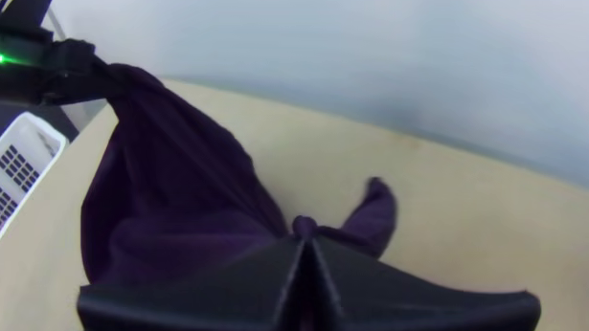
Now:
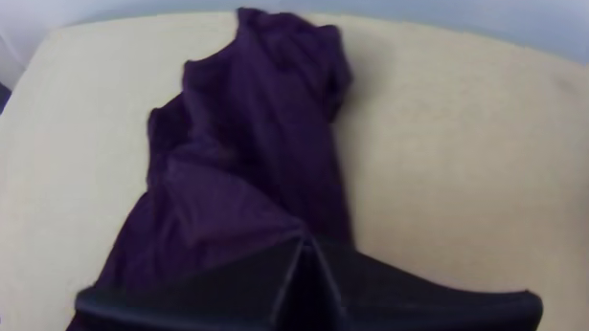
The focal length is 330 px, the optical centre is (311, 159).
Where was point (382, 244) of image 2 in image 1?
out of view
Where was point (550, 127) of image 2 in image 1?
[585, 251]
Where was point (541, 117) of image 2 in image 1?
[580, 243]
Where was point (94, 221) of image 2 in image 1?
hidden
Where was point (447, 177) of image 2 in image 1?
[513, 287]
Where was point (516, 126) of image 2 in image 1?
[562, 250]
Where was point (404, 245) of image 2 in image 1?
out of view
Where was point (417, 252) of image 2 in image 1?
out of view
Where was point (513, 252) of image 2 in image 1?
out of view
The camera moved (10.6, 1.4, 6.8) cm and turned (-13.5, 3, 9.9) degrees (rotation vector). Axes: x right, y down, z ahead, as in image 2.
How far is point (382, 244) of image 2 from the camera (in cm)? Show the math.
Same point in image 1: out of view, so can't triangulate
Depth ~ 23.7 cm
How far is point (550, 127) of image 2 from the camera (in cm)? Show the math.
Same point in image 1: (585, 251)
Lens distortion: too large to triangulate
Depth ~ 24.7 cm
